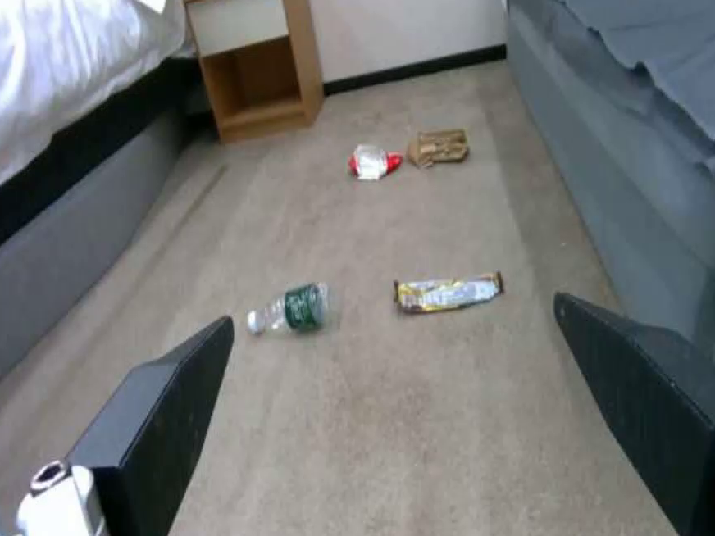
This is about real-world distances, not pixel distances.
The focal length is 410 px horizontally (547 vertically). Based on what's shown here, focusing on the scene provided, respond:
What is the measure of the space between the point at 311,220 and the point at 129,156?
65.9 centimetres

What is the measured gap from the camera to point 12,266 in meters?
0.895

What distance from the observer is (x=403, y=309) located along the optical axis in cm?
76.6

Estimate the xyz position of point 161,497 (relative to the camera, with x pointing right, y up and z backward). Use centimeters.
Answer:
(-4.0, -3.5, -8.2)

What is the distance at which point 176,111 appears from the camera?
5.626 feet

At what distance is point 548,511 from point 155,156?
1475 millimetres

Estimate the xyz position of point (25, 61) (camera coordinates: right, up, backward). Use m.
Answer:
(-0.745, 0.348, -0.914)

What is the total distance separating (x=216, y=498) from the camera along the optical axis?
1.887 feet

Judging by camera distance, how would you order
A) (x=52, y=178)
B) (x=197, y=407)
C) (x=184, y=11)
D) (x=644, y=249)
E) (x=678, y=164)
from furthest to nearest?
(x=184, y=11) > (x=52, y=178) > (x=644, y=249) > (x=678, y=164) > (x=197, y=407)

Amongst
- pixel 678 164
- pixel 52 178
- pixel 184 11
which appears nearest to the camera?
pixel 678 164

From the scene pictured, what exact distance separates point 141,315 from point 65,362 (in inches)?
6.45

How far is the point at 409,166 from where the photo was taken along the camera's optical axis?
1.202 m

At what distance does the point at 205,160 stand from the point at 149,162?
0.248 meters

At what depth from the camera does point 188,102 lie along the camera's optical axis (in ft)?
6.053

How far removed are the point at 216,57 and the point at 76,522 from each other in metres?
1.835

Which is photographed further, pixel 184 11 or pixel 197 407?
pixel 184 11

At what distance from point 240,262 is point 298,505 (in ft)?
1.914

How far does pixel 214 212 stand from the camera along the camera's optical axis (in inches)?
49.69

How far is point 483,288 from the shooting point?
2.468 ft

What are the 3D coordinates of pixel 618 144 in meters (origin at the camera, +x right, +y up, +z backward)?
(0.377, 0.134, -0.577)

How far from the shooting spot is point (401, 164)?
1221mm

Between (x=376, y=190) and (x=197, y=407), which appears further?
(x=376, y=190)

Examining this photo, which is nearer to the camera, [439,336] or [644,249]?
[644,249]
